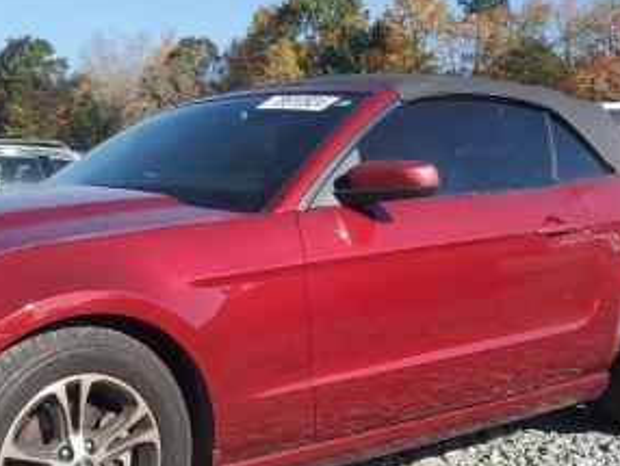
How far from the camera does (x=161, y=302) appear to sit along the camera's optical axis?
2856 millimetres

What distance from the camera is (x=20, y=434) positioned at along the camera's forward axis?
8.75 ft

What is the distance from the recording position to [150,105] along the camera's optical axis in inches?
2171

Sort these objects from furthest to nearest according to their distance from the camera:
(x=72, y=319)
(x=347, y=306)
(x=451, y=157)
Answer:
(x=451, y=157), (x=347, y=306), (x=72, y=319)

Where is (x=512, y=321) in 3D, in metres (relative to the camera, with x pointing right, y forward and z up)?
(0.73, 3.80, -0.33)

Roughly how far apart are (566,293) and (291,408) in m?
1.36

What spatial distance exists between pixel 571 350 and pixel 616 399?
454 millimetres

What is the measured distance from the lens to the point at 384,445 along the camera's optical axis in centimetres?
351

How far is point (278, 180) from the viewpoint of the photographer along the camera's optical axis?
335 cm

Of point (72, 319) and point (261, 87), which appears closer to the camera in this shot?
point (72, 319)

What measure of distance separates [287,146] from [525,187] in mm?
1030

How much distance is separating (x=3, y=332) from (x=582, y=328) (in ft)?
7.78

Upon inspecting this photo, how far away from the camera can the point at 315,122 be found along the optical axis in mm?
3614

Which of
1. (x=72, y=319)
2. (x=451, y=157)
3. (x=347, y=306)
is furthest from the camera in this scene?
(x=451, y=157)

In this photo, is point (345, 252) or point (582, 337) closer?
point (345, 252)

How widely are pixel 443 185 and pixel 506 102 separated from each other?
0.64 meters

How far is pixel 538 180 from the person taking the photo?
410 centimetres

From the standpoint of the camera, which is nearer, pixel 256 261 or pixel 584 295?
pixel 256 261

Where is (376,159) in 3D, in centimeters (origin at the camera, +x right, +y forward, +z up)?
(22, 357, 25)

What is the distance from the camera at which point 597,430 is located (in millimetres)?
4491

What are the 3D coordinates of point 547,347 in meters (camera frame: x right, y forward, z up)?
(0.89, 3.94, -0.44)

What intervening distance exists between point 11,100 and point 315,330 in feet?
209

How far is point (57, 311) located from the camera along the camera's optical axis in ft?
8.72
